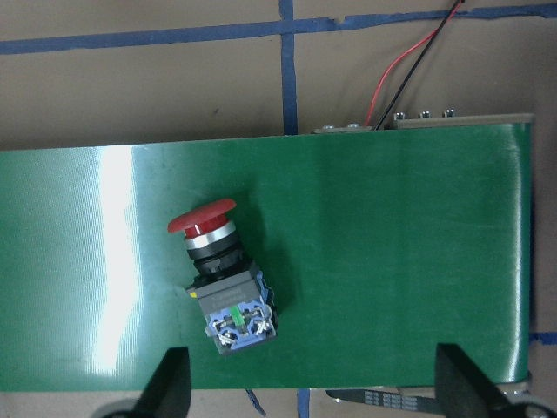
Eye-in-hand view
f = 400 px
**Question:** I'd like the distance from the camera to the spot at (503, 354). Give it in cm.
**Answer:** 23.8 cm

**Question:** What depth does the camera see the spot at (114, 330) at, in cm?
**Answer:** 24.7 cm

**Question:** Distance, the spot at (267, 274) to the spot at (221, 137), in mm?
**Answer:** 116 mm

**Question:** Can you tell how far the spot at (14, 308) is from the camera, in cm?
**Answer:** 24.8 cm

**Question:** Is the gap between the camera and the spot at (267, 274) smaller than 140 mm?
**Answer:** No

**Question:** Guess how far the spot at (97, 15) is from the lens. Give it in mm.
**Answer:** 294 mm

